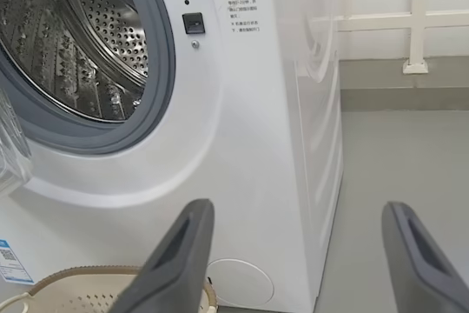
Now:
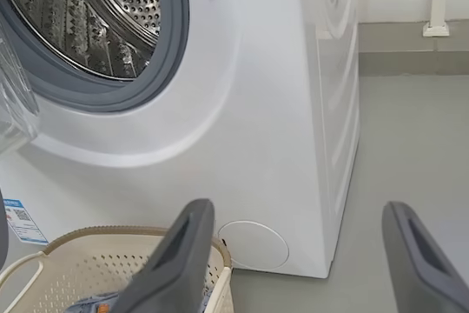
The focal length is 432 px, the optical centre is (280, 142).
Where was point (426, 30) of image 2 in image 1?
[405, 68]
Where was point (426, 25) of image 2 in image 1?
[405, 62]
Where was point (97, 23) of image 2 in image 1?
[87, 65]
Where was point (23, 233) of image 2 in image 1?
[8, 273]
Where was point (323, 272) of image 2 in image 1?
[308, 308]
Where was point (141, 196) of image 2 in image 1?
[127, 236]
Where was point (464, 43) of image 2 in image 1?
[443, 80]
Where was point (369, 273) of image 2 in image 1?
[354, 309]
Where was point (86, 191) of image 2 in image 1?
[73, 231]
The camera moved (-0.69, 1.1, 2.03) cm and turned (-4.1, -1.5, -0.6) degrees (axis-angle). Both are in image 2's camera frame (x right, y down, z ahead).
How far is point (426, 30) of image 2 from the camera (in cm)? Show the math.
Same point in image 1: (405, 68)
Lens distortion: small
Without the rotation = (405, 68) rotated by (4.1, 1.5, 0.6) degrees = (420, 36)
Parallax in x = 420 − 426 = -6 px, too small to triangulate
Depth ≈ 117.5 cm
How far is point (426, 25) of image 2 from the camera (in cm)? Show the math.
Same point in image 1: (405, 62)
Lens distortion: small
Without the rotation = (405, 62) rotated by (4.1, 1.5, 0.6) degrees = (420, 30)
Parallax in x = 420 − 426 = -6 px, too small to triangulate
Depth ≈ 118.7 cm
